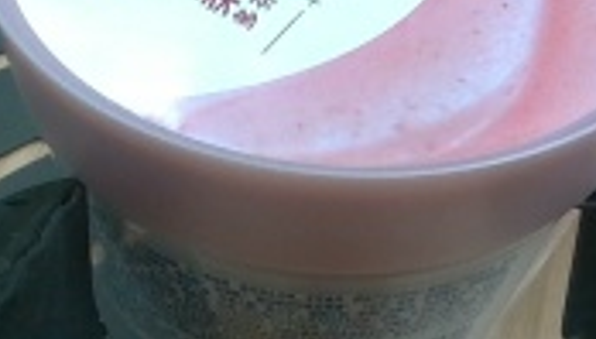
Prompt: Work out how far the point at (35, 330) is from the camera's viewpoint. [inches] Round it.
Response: I'd say 3in.

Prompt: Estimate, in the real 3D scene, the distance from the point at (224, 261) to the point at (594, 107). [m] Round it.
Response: My estimate is 0.04m.

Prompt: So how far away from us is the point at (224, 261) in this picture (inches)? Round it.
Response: Estimated at 3in.

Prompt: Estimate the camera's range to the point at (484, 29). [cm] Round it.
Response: Roughly 8cm from the viewpoint.

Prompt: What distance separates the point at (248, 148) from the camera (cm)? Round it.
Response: Approximately 7cm.

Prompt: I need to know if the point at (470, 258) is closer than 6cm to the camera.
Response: no

